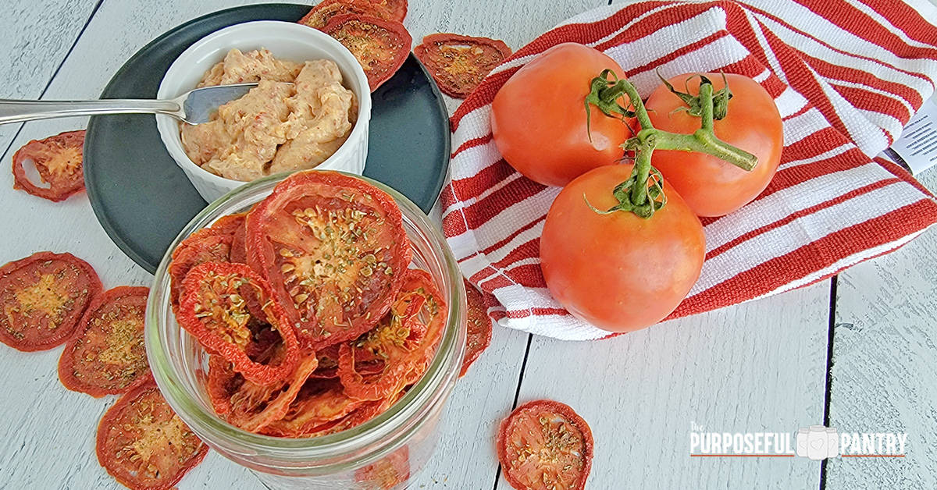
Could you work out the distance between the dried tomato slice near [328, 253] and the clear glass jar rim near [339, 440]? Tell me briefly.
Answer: 2.3 in
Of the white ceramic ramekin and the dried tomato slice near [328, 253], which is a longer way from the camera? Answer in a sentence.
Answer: The white ceramic ramekin sits farther back.
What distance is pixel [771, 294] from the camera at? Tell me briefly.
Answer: About 18.5 in from the camera.
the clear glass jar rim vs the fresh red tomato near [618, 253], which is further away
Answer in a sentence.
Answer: The fresh red tomato is more distant.
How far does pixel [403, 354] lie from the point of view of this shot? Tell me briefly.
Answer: About 14.1 in from the camera.
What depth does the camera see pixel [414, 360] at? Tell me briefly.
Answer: Roughly 14.0 in from the viewpoint.
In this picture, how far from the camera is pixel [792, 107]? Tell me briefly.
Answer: Looks like 19.5 in.
